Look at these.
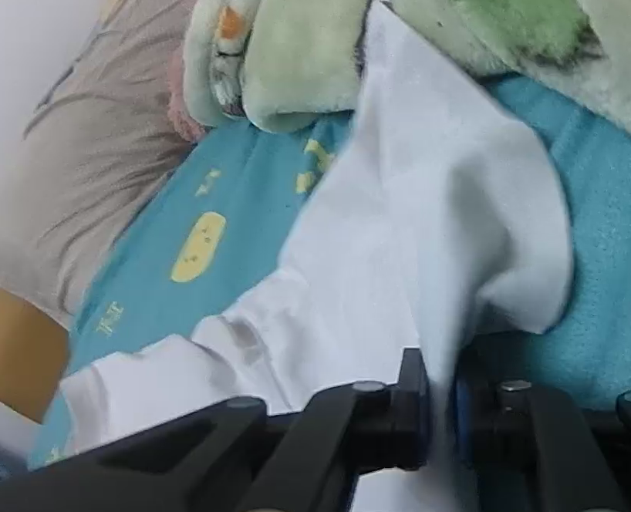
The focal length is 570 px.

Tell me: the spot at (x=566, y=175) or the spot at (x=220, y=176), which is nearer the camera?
the spot at (x=566, y=175)
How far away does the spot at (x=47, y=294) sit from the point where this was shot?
79.9 centimeters
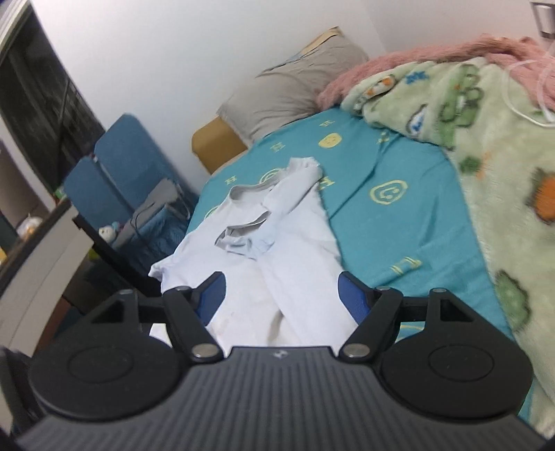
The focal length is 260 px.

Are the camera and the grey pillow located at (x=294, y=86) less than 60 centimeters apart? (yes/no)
no
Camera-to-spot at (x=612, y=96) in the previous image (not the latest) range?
12.4 centimeters
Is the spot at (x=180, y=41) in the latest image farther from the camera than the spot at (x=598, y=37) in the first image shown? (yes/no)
yes
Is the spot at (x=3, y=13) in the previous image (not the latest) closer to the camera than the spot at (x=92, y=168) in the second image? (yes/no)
yes
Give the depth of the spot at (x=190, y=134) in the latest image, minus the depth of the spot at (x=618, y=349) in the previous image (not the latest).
112.1 centimeters
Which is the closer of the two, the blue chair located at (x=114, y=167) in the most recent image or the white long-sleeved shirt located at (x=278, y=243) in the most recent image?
the white long-sleeved shirt
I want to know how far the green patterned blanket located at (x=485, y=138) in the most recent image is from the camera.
26.4 centimeters
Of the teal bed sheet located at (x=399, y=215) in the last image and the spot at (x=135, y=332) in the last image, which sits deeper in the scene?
the teal bed sheet located at (x=399, y=215) in the last image
